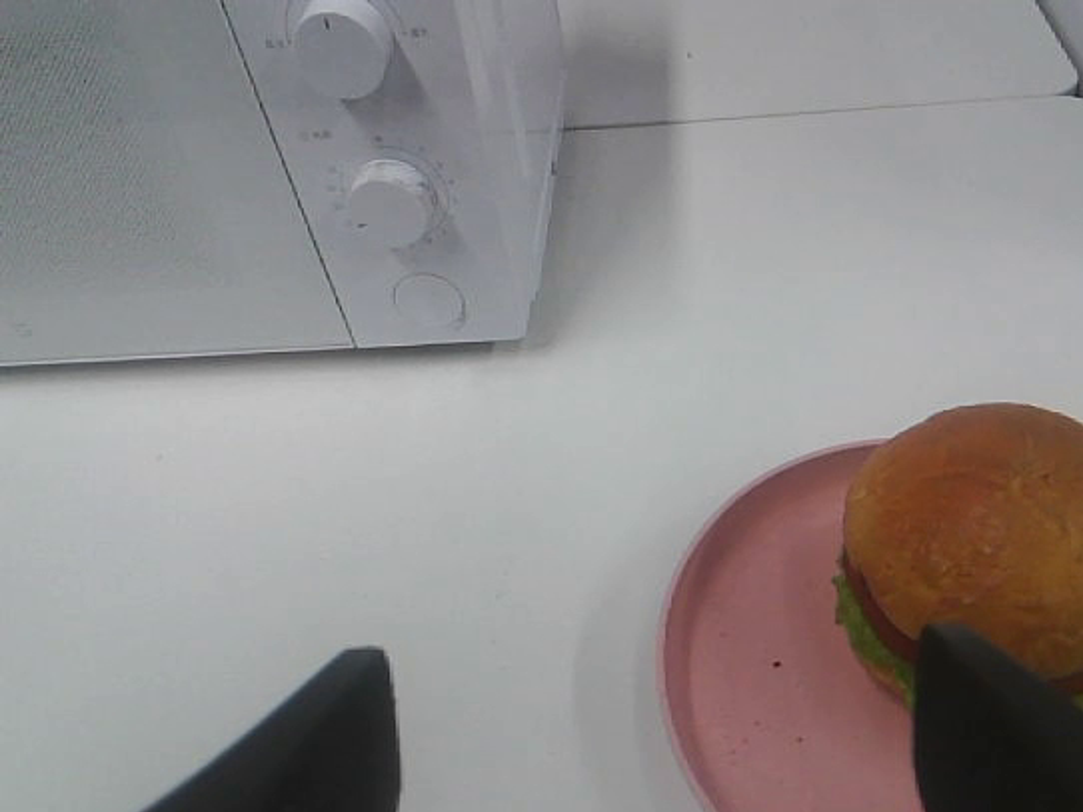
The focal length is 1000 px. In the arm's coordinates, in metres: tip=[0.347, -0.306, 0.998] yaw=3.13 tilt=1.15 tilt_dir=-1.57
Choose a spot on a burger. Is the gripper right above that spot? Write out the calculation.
Burger: pixel (1010, 529)
Where the gripper would land: below the picture
Gap right in the picture ≈ 0.118 m
Gap up in the picture ≈ 0.139 m
Picture right, in the arm's axes = (cos(yaw), sin(yaw)) = (cos(3.13), sin(3.13)) = (-1.000, 0.012)
Picture up, in the arm's axes = (-sin(yaw), cos(yaw)) = (-0.012, -1.000)
Move = gap right × picture right + gap up × picture up = 0.118 × (-1.000, 0.012) + 0.139 × (-0.012, -1.000) = (-0.120, -0.138) m
New position = tip + move = (0.347, -0.306) + (-0.120, -0.138) = (0.227, -0.444) m
Length of the move = √((-0.120)² + (-0.138)²) = 0.183 m
Lined up (within 0.02 m)? 0.183 ≥ 0.02, so no
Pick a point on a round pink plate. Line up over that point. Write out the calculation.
Round pink plate: pixel (770, 683)
Where the gripper would land: below the picture
Gap right in the picture ≈ 0.052 m
Gap up in the picture ≈ 0.146 m
Picture right, in the arm's axes = (cos(yaw), sin(yaw)) = (cos(3.13), sin(3.13)) = (-1.000, 0.012)
Picture up, in the arm's axes = (-sin(yaw), cos(yaw)) = (-0.012, -1.000)
Move = gap right × picture right + gap up × picture up = 0.052 × (-1.000, 0.012) + 0.146 × (-0.012, -1.000) = (-0.054, -0.145) m
New position = tip + move = (0.347, -0.306) + (-0.054, -0.145) = (0.293, -0.451) m
Length of the move = √((-0.054)² + (-0.145)²) = 0.155 m
Already lined up (within 0.02 m)? 0.155 ≥ 0.02, so no
